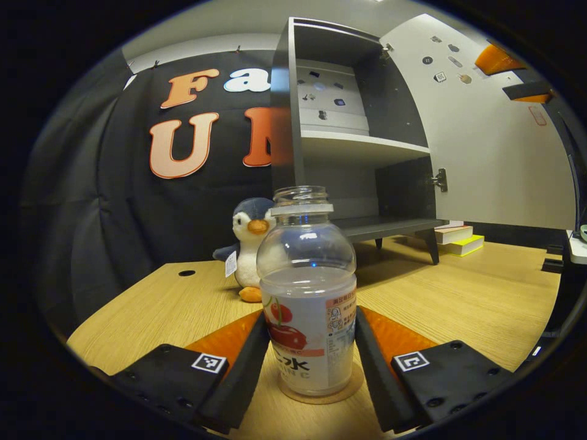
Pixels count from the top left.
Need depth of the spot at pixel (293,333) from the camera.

Depth: 0.093 meters.

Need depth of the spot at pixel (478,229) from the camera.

Depth: 0.464 meters.

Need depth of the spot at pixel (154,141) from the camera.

Depth: 0.607 meters.

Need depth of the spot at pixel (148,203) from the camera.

Depth: 0.632 meters.

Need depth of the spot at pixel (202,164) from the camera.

Depth: 0.666 meters.

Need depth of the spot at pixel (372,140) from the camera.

Depth: 0.324 meters.

